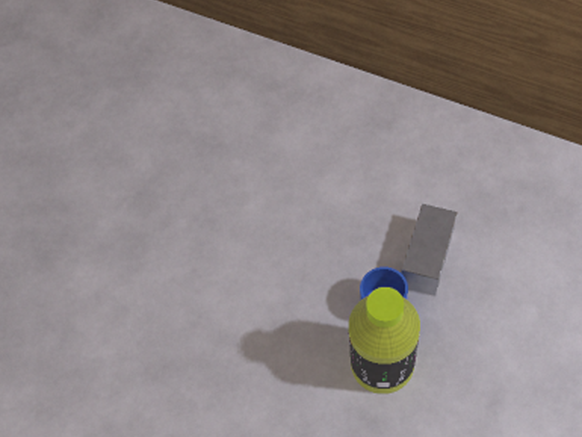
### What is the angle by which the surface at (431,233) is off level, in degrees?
0

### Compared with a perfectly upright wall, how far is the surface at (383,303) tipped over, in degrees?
90

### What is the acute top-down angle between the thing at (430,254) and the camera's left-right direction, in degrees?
70

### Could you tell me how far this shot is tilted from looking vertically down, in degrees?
33

